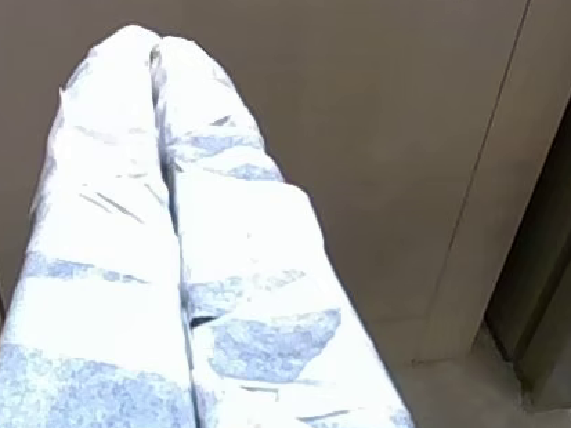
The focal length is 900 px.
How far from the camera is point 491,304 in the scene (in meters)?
1.118

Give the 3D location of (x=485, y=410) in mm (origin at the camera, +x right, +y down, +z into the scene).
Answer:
(210, 214, 1098)

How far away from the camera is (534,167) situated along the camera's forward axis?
0.905 meters

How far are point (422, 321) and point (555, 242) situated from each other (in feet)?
0.580

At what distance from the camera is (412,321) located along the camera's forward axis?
1061 mm

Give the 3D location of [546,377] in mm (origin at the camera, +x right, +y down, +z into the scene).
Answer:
(261, 167, 1047)

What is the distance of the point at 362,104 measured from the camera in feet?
2.583

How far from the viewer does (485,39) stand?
768 millimetres

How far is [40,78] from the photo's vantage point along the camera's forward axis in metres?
0.681

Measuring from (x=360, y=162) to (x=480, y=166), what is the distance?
0.385ft

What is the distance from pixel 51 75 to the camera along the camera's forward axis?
679mm

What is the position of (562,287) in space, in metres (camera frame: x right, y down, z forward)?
(0.260, 0.068, 0.977)

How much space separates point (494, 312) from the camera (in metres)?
1.120

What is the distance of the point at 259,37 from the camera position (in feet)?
2.320

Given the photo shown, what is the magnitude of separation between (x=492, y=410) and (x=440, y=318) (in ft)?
0.399
